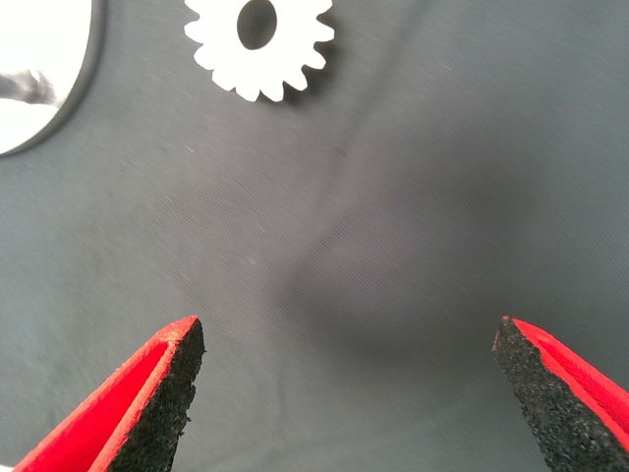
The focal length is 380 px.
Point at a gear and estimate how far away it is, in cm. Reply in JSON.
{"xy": [254, 71], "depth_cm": 12.8}
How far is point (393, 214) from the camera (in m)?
0.147
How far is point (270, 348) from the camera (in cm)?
17.2
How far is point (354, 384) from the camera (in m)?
0.173
